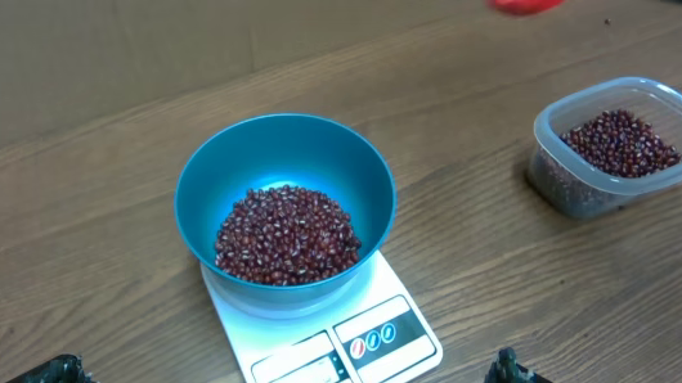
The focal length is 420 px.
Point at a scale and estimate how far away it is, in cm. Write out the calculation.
Location: (331, 351)
Opposite edges: (237, 359), (404, 288)
Apparent size = √((404 - 237)² + (359 - 288)²) = 181 px
Physical size ≈ 15.1 cm
Depth = focal length × physical size / apparent size = 420 × 15.1 / 181 = 35.0 cm
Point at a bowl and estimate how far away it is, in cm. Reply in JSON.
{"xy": [296, 149], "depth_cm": 38.1}
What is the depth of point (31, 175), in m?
0.47
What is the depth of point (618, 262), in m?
0.39
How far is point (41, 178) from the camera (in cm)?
47.1
